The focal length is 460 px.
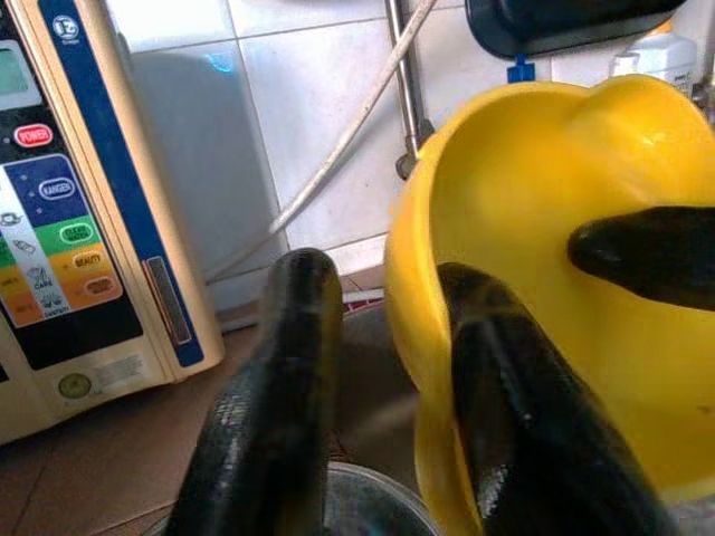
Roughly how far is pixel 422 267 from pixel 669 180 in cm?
12.0

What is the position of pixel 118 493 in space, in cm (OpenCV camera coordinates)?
(-15.3, 14.2, 28.0)

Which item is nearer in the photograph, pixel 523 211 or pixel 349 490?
pixel 523 211

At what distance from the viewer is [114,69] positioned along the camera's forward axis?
283 millimetres

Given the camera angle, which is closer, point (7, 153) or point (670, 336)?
point (670, 336)

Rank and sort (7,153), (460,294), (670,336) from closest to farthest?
1. (460,294)
2. (670,336)
3. (7,153)

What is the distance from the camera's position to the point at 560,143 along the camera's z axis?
0.15 m

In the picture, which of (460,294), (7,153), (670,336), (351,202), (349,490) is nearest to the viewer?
(460,294)

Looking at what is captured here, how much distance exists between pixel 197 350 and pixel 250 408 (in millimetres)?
312

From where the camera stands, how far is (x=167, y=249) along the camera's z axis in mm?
322

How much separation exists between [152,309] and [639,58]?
24.82 inches

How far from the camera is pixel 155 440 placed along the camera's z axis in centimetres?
32.1

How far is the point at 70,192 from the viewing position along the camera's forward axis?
0.944ft

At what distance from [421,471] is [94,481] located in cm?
29.2

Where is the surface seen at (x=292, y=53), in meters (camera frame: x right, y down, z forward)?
(-0.075, -0.228, 0.477)

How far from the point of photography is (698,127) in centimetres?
14.6

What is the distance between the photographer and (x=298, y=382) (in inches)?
2.53

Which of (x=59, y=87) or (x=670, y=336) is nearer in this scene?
(x=670, y=336)

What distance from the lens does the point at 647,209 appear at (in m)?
0.15

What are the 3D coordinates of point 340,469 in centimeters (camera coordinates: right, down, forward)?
(-1.1, 10.0, 22.1)

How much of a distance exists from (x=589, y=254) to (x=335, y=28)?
16.99 inches

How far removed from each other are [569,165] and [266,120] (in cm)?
39.0

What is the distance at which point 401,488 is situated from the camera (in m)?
0.20
